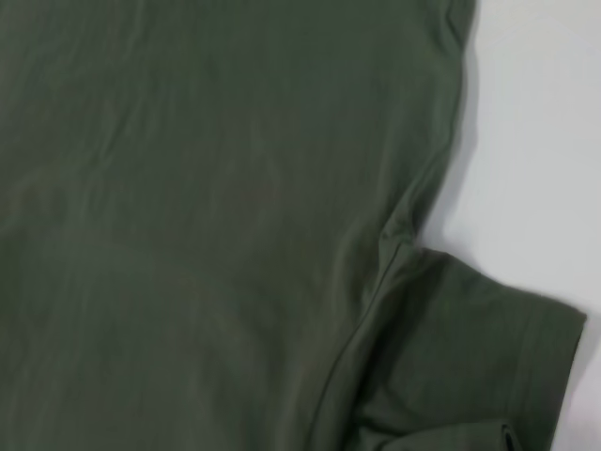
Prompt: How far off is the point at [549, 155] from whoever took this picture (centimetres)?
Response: 27.2

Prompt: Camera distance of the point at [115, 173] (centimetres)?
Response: 41.2

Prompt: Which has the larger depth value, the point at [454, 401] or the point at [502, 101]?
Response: point at [502, 101]

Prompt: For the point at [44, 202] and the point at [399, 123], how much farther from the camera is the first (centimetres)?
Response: 12.3

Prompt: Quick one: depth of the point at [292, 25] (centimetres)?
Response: 38.5

